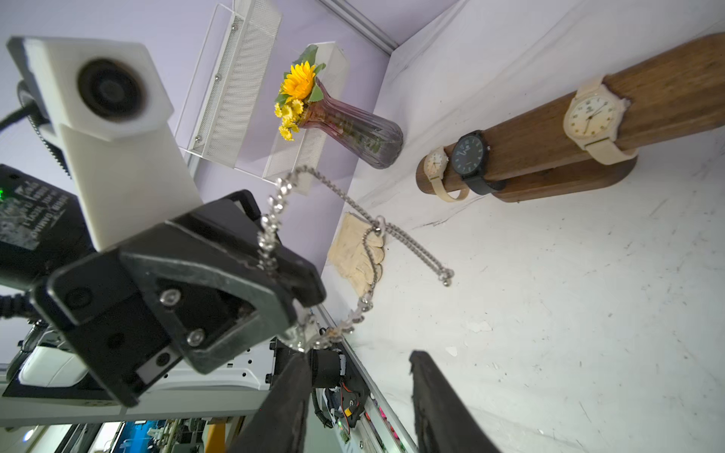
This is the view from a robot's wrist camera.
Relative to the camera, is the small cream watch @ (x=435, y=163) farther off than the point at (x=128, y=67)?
yes
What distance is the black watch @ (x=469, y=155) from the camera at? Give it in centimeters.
It's 26.8 centimeters away.
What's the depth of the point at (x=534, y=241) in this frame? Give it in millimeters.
About 275 millimeters.
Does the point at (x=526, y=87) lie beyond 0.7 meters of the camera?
no
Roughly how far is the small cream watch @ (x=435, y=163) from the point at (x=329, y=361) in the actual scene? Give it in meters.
Approximately 0.395 meters.
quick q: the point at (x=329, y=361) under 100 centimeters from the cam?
yes
